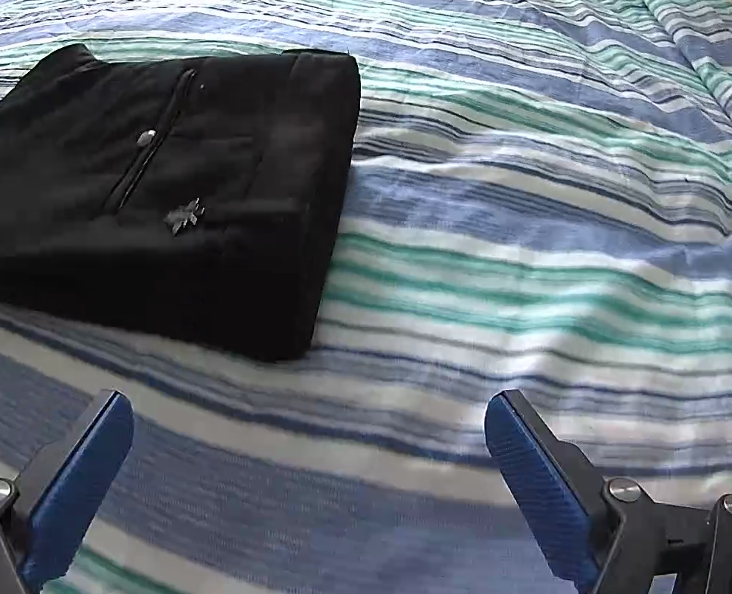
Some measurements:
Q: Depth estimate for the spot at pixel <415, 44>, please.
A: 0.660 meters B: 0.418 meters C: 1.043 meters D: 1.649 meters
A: B: 0.418 meters
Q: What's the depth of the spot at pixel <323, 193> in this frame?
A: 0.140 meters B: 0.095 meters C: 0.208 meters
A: C: 0.208 meters
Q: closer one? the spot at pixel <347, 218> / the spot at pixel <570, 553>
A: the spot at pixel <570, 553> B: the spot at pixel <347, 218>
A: A: the spot at pixel <570, 553>
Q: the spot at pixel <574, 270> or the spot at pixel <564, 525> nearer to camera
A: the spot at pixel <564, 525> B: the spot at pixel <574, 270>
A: A: the spot at pixel <564, 525>
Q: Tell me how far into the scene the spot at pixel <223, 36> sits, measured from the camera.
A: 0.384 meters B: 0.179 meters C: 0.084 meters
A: A: 0.384 meters
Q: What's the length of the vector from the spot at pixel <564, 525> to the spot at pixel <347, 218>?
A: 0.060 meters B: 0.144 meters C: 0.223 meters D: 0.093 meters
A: C: 0.223 meters
